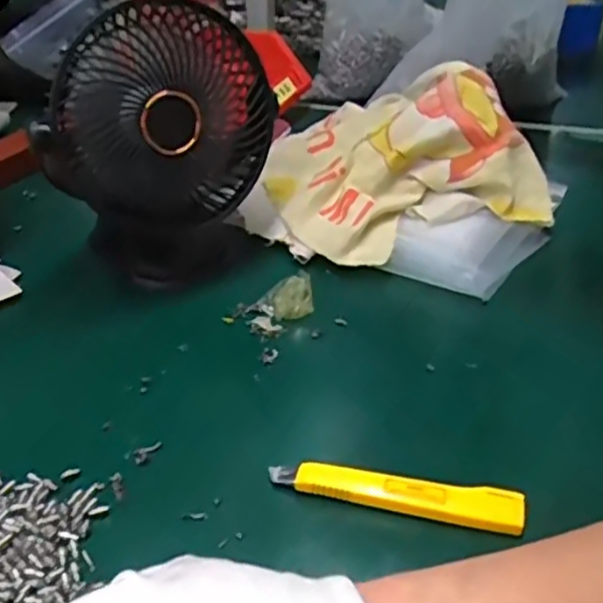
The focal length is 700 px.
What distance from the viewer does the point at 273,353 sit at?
45.6 cm

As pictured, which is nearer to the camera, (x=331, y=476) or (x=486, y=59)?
(x=331, y=476)

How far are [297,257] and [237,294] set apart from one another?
0.192 feet

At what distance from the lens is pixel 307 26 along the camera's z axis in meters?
0.918

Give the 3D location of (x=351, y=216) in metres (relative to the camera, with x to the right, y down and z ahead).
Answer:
(0.037, -0.063, 0.530)

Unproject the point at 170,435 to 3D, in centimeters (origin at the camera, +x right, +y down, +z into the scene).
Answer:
(-7.6, 7.7, 40.2)

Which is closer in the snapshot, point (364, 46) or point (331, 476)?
point (331, 476)

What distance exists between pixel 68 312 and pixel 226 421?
154 mm

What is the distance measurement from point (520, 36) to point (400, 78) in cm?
12.7

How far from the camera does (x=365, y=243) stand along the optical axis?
536mm

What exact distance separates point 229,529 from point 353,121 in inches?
14.74

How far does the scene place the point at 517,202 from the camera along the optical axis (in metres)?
0.546

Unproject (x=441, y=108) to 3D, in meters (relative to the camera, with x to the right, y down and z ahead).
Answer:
(0.106, -0.147, 0.549)

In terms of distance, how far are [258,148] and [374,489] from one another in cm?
25.7

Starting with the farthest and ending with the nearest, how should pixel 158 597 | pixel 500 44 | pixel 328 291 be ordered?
pixel 500 44
pixel 328 291
pixel 158 597

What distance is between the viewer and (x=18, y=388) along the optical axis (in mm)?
432

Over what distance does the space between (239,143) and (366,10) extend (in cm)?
34.9

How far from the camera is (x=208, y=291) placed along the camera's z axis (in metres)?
0.510

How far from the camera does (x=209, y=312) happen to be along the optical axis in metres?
0.495

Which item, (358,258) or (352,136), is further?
(352,136)

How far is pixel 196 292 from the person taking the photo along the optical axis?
51.0 centimetres

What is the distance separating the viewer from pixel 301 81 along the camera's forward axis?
30.21 inches

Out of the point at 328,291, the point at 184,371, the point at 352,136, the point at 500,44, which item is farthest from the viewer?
the point at 500,44
